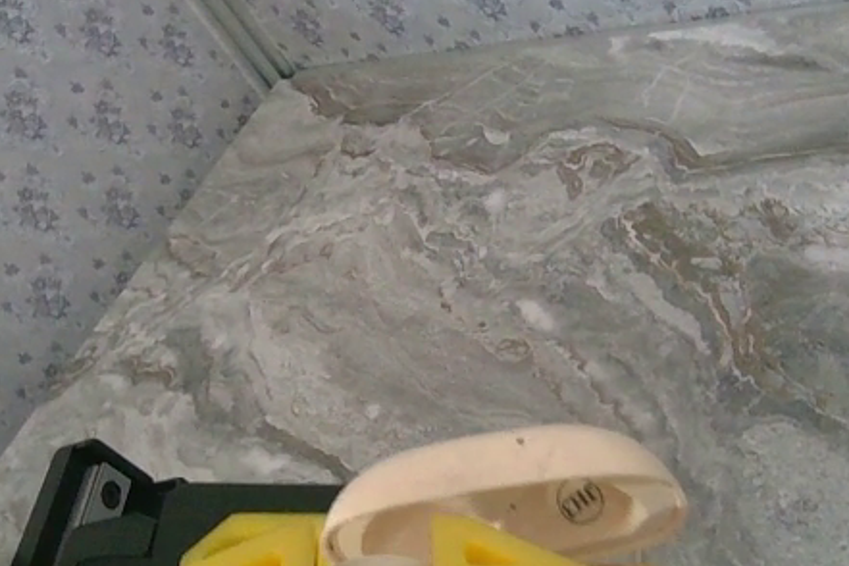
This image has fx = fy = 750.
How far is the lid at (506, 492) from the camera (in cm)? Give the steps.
Actual span ≈ 4.8 cm
Endpoints: (339, 494), (682, 491)
Span in pixels = √((682 - 339)² + (494 - 491)²) = 343 px
Distance = focal length × actual span / span in pixels = 750 × 4.8 / 343 = 10.5 cm
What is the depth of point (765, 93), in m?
0.46
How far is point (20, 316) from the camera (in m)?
0.71
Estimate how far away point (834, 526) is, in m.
0.30
